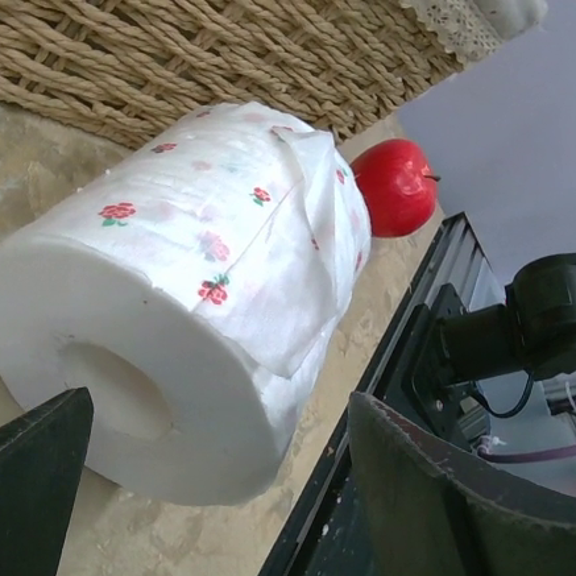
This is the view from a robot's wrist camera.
Query: Left or right: where is the wicker basket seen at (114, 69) relative to the jaws?
Result: Left
Query: Distance of the cream-wrapped paper towel roll from the gripper fingertips? A rough figure will do.
Result: 4 cm
Query: camera to the wicker basket distance pls
A rough figure will do.
Result: 21 cm
